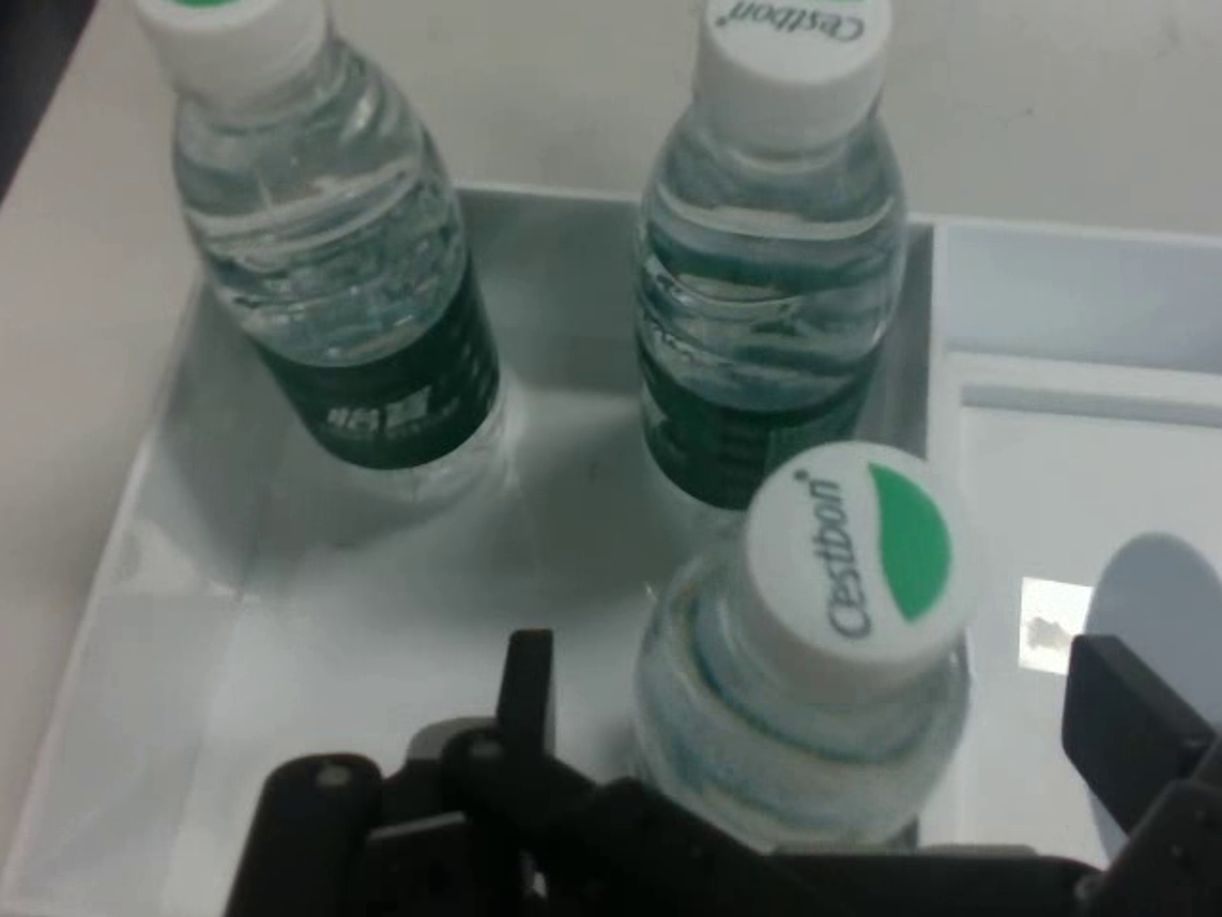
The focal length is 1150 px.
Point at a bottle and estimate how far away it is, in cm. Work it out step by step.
Location: (319, 205)
Edges: (207, 269), (457, 205)
Size in pixels = sqrt((457 - 207)^2 + (269 - 205)^2) = 258 px
Actual size ≈ 5.8 cm
Depth = focal length * actual size / size in pixels = 1150 * 5.8 / 258 = 25.9 cm
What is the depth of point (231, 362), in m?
0.327
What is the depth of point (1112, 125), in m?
0.417
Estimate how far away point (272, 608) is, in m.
0.354
